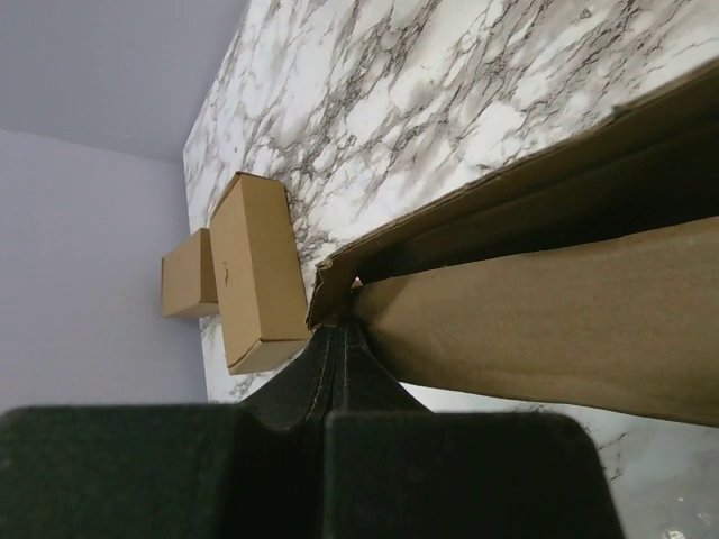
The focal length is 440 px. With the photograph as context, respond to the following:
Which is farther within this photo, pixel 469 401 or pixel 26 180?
pixel 26 180

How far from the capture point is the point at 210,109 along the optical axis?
0.70 m

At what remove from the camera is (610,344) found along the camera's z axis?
3.05 inches

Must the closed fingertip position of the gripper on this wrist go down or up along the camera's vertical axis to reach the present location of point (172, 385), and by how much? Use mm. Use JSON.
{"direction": "down", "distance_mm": 144}

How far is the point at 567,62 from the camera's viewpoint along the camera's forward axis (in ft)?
0.76

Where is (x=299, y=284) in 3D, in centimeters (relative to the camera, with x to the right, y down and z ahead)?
(-6.1, 0.9, 42.6)

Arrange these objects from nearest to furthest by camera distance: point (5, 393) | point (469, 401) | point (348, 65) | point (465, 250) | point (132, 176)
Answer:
point (465, 250)
point (469, 401)
point (348, 65)
point (5, 393)
point (132, 176)

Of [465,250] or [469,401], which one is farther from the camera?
[469,401]

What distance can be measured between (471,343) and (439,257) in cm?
3.0

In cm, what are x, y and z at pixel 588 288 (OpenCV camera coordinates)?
(4.1, 0.2, 8.0)

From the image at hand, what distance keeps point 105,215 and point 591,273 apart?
2.572 ft

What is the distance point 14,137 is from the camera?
0.68 meters

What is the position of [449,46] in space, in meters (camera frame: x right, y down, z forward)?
(0.060, -0.156, 0.298)

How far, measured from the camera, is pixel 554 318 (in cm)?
8.6

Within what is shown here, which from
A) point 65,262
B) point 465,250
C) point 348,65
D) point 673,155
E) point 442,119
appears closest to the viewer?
point 673,155

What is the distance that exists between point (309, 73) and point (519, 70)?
260 mm

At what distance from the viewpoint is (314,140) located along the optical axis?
43.5 centimetres

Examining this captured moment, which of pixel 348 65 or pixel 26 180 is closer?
pixel 348 65

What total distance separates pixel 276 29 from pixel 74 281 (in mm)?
452

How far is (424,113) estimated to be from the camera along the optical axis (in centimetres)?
31.4

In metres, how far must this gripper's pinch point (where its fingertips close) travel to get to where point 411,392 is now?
0.17

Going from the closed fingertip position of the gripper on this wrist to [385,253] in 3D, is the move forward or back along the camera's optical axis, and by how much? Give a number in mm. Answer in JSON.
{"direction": "back", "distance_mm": 23}

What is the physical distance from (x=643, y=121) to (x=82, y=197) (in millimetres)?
806

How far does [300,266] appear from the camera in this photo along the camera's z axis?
1.440 feet

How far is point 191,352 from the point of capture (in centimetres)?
68.0

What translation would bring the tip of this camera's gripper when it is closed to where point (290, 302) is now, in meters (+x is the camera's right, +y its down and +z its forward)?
(-0.061, 0.007, 0.261)

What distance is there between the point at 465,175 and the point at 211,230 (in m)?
0.32
